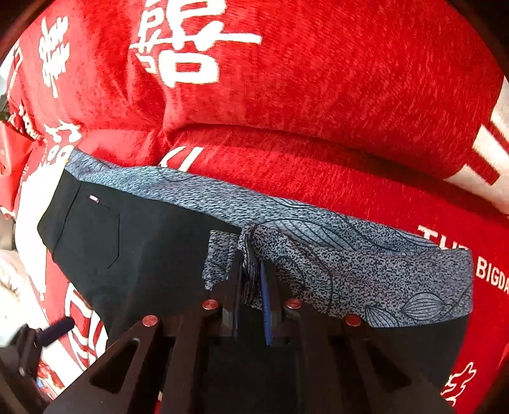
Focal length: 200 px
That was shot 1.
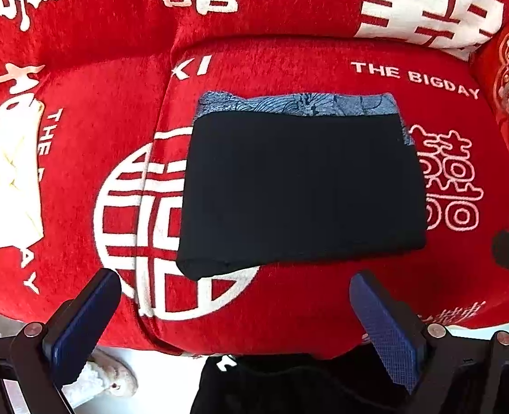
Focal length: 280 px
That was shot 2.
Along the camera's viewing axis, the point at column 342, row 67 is 0.434 m out.
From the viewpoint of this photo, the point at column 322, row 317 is 0.349 m away.
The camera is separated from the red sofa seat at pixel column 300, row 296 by 0.348 m.
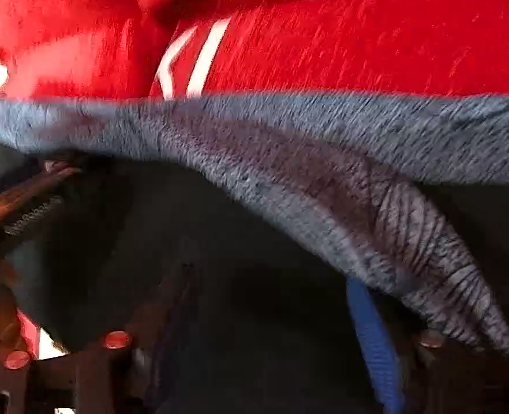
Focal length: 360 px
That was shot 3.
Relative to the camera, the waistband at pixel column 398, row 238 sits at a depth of 0.104 m.
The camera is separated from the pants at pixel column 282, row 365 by 0.130 m.
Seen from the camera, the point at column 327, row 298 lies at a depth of 0.125 m.
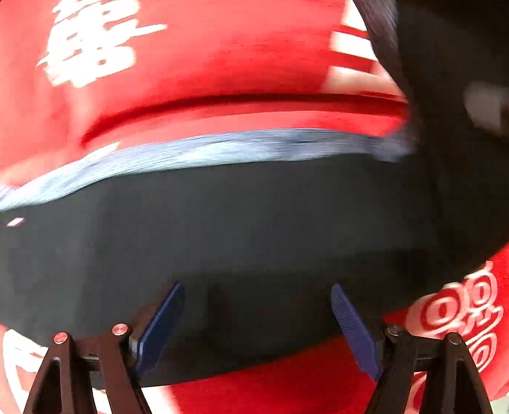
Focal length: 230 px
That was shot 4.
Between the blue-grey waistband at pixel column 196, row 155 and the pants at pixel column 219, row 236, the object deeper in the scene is the blue-grey waistband.
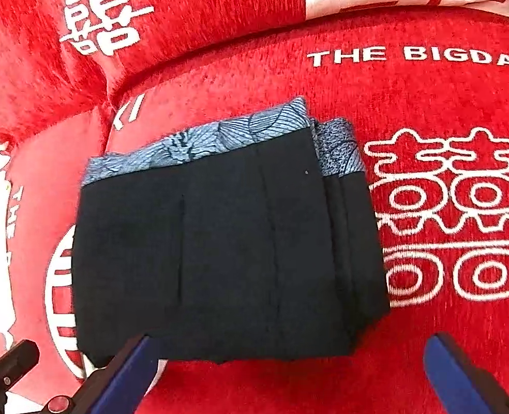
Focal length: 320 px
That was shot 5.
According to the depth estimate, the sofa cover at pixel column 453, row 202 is 0.256 m from the camera.
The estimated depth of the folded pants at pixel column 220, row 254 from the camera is 0.238 m.
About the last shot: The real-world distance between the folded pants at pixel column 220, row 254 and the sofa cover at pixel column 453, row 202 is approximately 0.217 m.
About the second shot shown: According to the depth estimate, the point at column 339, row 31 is 0.406 m from the camera.
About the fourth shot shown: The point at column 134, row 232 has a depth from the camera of 0.164 m.
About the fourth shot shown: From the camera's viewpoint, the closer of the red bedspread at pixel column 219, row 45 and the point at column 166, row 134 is the red bedspread at pixel column 219, row 45.
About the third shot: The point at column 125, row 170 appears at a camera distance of 0.188 m.
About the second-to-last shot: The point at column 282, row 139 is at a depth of 0.212 m.
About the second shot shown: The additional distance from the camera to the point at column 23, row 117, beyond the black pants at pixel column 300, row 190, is 0.121 m.
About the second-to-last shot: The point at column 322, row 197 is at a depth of 0.191 m.
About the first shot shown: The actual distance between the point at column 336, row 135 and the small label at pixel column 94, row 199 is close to 0.312 m.
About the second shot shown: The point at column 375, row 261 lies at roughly 0.350 m from the camera.
